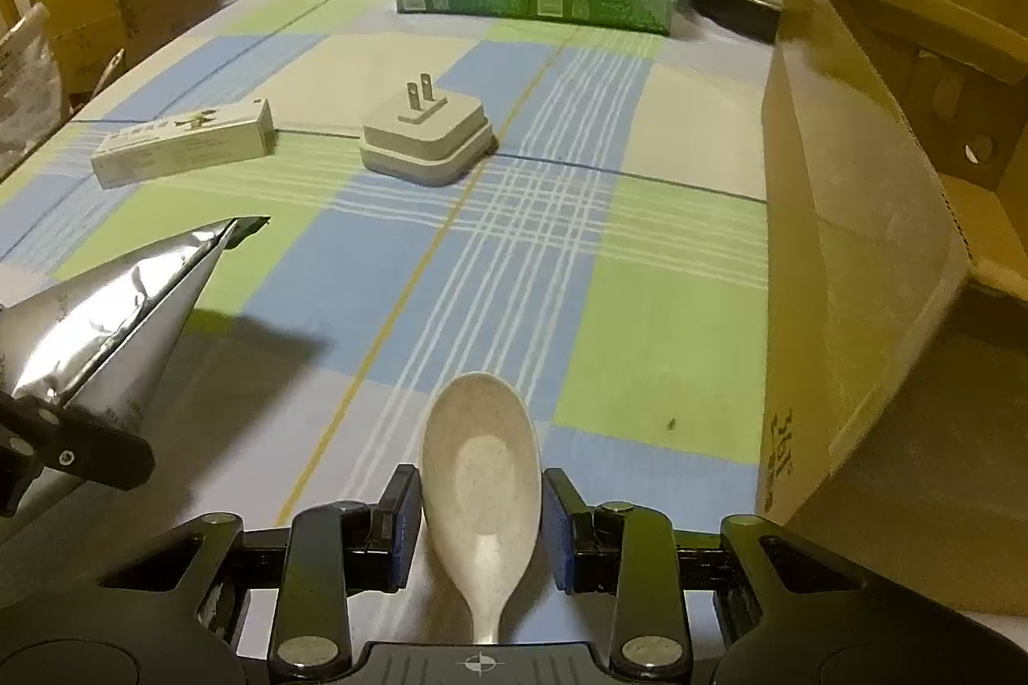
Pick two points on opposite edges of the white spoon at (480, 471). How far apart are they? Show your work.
Real size ≈ 6.0 cm
Edges: (465, 374), (502, 612)
Size in the image = sqrt((502 - 465)^2 + (612 - 374)^2) = 241 px
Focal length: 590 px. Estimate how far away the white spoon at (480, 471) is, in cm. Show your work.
Depth = focal length * real size / size in the image = 590 * 6.0 / 241 = 14.7 cm
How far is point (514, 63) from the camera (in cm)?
41.9
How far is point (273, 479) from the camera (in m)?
0.199
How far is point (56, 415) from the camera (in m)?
0.134
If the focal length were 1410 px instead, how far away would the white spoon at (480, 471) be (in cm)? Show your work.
Depth = focal length * real size / size in the image = 1410 * 6.0 / 241 = 35.1 cm
